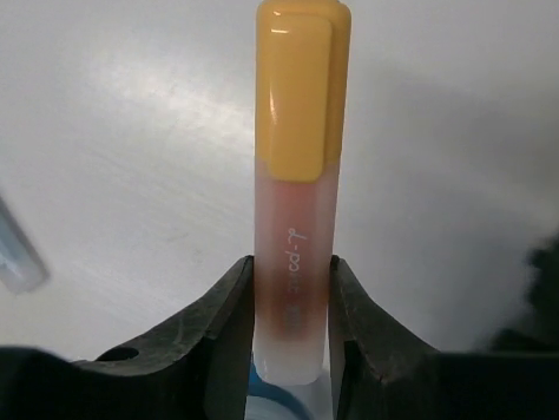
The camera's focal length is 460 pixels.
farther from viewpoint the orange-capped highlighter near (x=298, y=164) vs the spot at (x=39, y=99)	The spot at (x=39, y=99)
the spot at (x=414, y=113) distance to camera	244 mm
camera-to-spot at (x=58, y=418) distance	39 mm
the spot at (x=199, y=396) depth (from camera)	71 mm
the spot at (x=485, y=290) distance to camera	254 mm
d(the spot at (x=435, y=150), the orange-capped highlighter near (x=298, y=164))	156 mm
